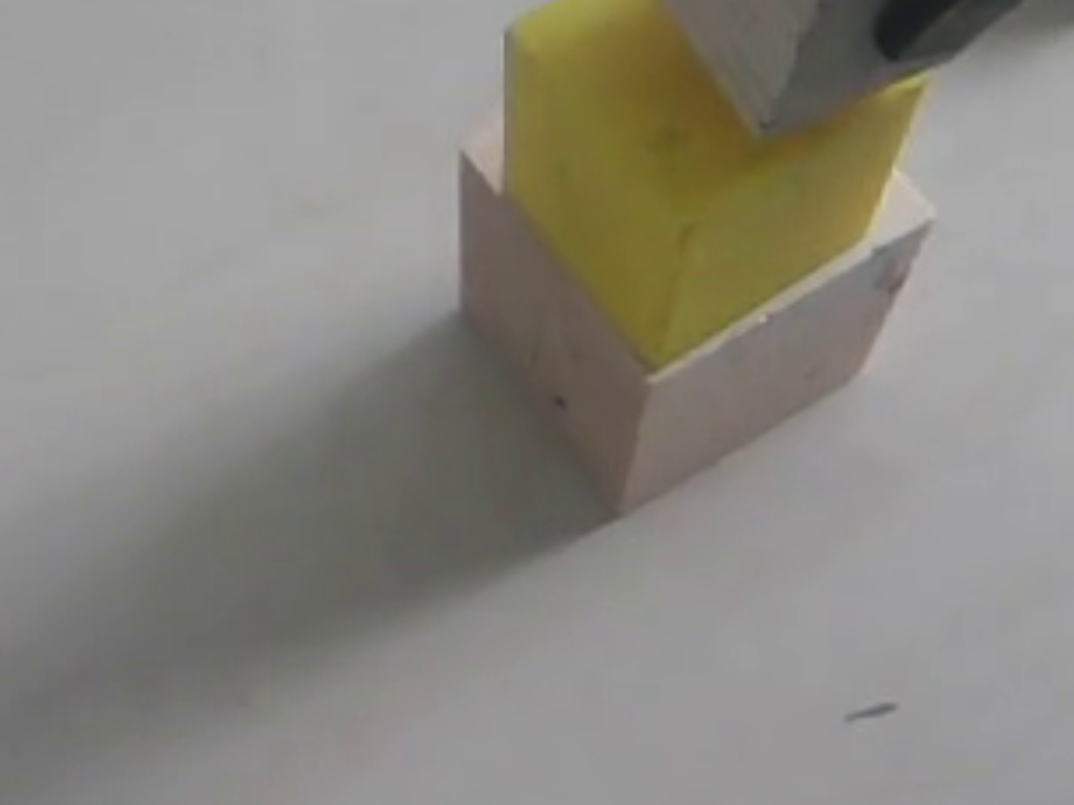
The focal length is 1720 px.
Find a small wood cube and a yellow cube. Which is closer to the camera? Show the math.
Small wood cube: at (641, 428), depth: about 41.1 cm
Yellow cube: at (687, 218), depth: about 33.4 cm
Compare the depths: 33.4 < 41.1
Closer to the camera: yellow cube
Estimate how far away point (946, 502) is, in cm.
45.6
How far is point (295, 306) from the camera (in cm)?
48.5
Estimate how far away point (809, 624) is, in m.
0.45
